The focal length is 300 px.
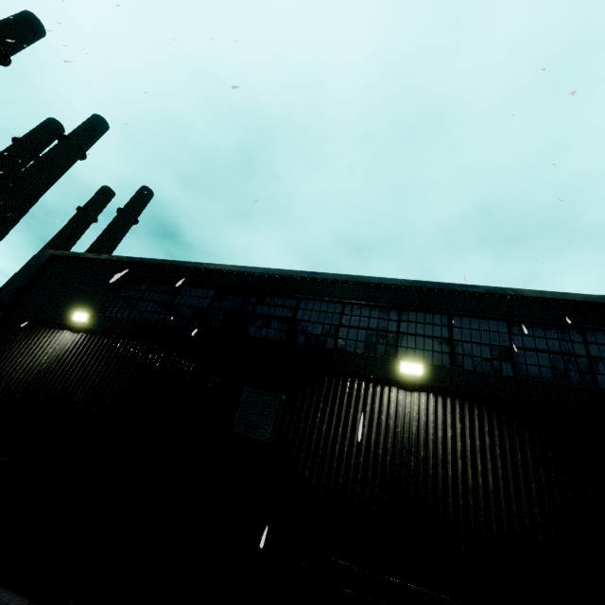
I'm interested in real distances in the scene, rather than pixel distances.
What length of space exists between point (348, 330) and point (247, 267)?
3606mm

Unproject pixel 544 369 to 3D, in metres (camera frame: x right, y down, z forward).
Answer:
(5.13, 1.42, 6.43)

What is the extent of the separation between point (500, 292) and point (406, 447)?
4.34m

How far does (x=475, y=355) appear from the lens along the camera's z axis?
682cm

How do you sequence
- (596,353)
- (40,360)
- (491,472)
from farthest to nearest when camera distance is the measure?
(40,360) → (596,353) → (491,472)

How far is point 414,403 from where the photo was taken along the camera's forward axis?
6.33m

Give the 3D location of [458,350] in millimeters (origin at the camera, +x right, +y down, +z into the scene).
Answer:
(3576, 1098, 6957)

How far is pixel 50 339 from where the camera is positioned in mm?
8969

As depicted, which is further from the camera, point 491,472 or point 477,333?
point 477,333

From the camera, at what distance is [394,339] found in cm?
735

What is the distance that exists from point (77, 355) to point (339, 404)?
7380mm

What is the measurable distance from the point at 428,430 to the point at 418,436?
0.79ft

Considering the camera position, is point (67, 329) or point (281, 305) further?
point (67, 329)

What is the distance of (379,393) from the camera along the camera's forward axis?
6.55 meters

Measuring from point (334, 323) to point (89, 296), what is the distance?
7949mm

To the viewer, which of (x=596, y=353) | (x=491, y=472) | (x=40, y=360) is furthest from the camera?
(x=40, y=360)

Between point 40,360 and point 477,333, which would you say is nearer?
point 477,333

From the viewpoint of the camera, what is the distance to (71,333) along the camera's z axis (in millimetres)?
8984

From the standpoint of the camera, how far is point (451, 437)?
19.3 feet

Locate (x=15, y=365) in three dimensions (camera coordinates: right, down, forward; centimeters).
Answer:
(-820, 180, 864)

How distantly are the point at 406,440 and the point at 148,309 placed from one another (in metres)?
7.88

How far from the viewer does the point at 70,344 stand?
874cm

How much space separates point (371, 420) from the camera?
6281mm
